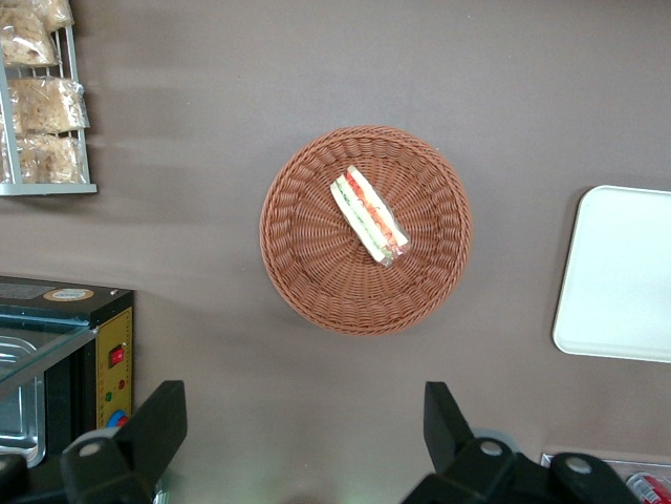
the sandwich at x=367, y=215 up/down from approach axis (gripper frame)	Up by 5 centimeters.
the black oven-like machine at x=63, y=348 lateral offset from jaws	Left by 31 centimeters.
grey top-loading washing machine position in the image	Not in the image.
